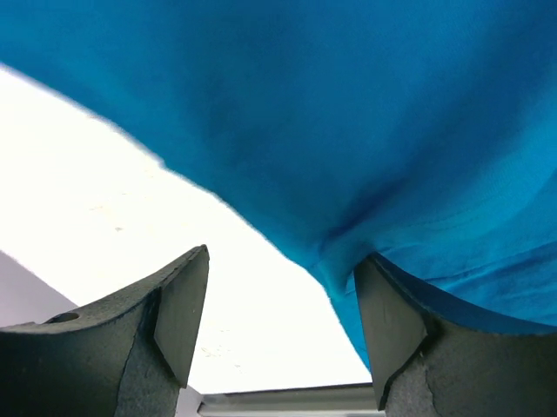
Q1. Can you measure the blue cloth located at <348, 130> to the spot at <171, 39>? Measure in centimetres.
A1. 6.5cm.

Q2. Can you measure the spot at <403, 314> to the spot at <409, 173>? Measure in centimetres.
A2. 5.4cm.

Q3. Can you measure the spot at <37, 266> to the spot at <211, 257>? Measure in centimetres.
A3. 19.8cm.

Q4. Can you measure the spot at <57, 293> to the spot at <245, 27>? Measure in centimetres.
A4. 33.4cm.

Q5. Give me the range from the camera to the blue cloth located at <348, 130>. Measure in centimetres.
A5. 11.9cm.

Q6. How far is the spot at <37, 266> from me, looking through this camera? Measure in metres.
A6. 0.298m.

